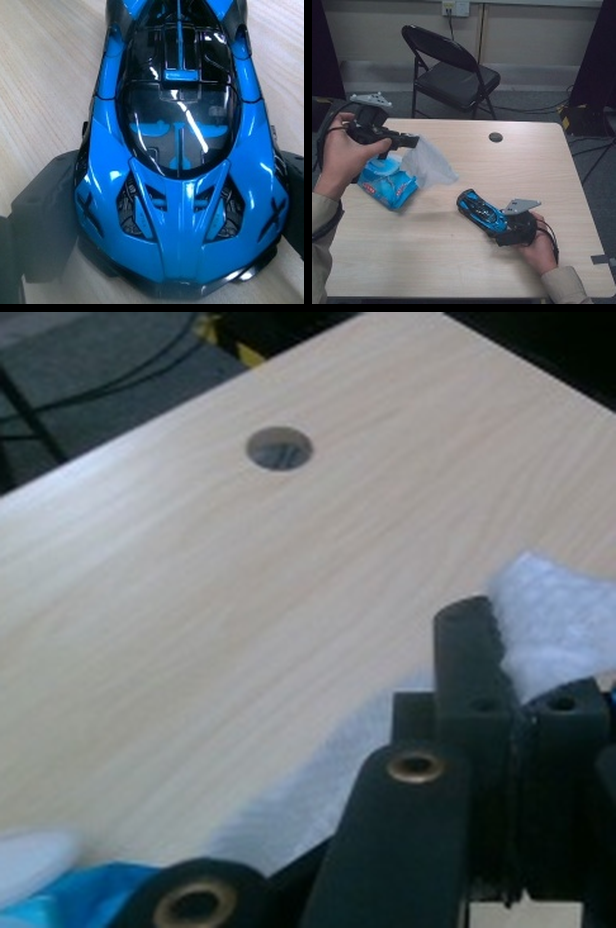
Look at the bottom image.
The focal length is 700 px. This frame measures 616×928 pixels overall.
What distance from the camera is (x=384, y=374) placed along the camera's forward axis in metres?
0.587

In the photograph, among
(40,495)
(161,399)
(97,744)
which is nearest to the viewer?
(97,744)

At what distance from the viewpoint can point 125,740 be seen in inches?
15.54

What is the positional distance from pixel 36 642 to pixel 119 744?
0.085 meters

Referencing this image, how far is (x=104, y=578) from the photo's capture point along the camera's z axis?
18.02 inches

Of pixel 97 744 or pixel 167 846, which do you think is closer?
pixel 167 846

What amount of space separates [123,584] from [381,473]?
0.200 meters

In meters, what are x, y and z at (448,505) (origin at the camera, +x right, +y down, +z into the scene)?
(0.104, -0.085, 0.502)

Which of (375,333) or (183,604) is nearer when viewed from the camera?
(183,604)

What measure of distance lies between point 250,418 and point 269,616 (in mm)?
186

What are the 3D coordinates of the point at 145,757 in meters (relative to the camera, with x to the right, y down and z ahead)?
(-0.084, 0.073, 0.390)

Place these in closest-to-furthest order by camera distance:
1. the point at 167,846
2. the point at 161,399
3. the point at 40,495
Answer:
1. the point at 167,846
2. the point at 40,495
3. the point at 161,399

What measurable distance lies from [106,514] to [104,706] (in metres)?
0.144

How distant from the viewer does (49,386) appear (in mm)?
1588

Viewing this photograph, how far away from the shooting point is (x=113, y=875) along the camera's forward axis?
1.030 feet

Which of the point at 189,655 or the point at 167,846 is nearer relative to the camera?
the point at 167,846

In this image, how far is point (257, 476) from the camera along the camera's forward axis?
1.682 feet

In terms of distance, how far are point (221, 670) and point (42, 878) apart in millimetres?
140

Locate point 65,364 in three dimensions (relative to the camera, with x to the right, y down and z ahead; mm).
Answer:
(-524, -565, 1632)

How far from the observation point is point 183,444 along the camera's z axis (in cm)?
52.9

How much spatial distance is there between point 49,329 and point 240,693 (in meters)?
1.572

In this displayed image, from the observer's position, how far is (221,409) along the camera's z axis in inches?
21.72

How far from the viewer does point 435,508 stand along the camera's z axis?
1.634 ft
